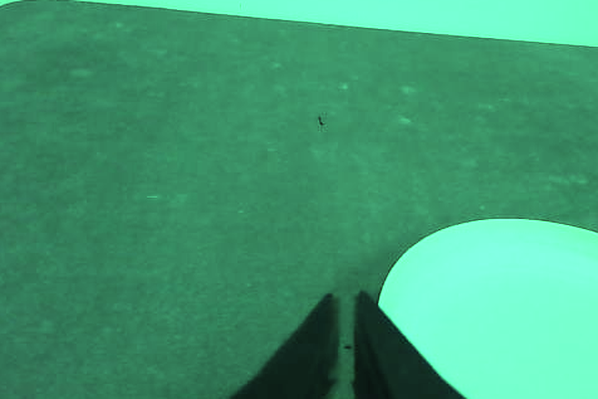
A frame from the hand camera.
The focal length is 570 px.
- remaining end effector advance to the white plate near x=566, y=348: 5.4 inches
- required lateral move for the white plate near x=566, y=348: Right
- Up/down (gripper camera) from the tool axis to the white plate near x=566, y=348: Down
